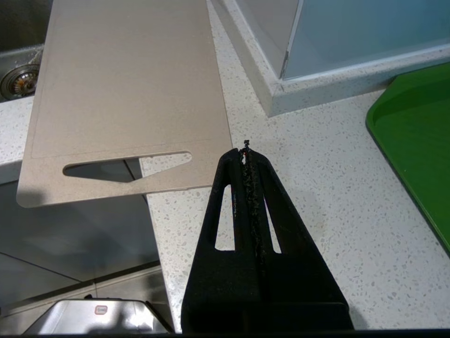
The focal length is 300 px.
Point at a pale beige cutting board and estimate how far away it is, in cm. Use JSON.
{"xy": [129, 100], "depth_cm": 38.6}
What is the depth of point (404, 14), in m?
0.312
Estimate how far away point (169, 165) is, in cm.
34.6
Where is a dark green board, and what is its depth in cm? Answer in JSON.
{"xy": [439, 121], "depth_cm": 37.5}
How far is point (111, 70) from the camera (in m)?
0.408
